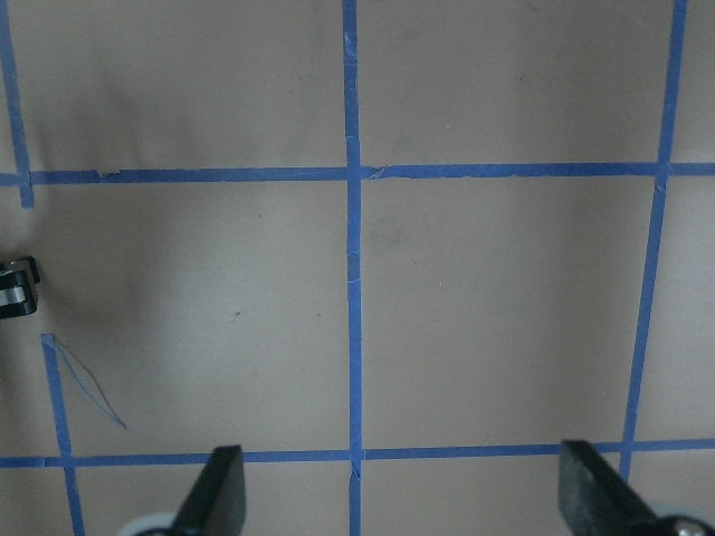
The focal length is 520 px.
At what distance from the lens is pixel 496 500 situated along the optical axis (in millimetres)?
465

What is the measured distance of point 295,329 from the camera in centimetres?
42.2

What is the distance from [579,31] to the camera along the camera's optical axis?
0.375 meters

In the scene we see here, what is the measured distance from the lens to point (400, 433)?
44.6cm

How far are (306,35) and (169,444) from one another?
348 millimetres

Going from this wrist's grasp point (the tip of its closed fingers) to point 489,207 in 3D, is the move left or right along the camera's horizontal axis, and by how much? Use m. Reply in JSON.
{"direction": "right", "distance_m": 0.089}

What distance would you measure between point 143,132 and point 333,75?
5.74 inches

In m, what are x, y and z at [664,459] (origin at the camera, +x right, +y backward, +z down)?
(0.271, -0.460, 0.171)

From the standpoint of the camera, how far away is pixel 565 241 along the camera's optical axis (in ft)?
1.350

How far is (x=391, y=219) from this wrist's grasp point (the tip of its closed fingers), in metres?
0.261

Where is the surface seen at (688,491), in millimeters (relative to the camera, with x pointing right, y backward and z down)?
(299, -469, 204)

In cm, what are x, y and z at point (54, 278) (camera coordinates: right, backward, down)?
(-23.9, -40.6, 0.8)

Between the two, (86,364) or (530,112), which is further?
(86,364)

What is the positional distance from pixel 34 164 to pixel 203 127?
13.0cm

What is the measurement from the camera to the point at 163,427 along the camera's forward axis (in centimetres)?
43.8

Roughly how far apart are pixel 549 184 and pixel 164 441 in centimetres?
37.9

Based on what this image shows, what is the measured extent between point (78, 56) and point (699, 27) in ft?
1.477

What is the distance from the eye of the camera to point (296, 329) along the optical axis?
422 millimetres

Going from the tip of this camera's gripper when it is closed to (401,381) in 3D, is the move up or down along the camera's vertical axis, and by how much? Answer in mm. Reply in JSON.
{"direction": "down", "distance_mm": 37}

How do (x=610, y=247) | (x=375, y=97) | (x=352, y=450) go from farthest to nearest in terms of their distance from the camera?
1. (x=352, y=450)
2. (x=610, y=247)
3. (x=375, y=97)

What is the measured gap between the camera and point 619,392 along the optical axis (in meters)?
0.444

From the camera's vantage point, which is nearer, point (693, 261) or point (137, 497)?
point (693, 261)

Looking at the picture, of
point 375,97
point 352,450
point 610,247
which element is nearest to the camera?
point 375,97

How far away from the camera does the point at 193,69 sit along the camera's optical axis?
37.4cm

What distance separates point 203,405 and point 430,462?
7.91 inches

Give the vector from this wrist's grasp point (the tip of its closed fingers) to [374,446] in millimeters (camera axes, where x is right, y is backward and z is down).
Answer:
(1, -288, 96)
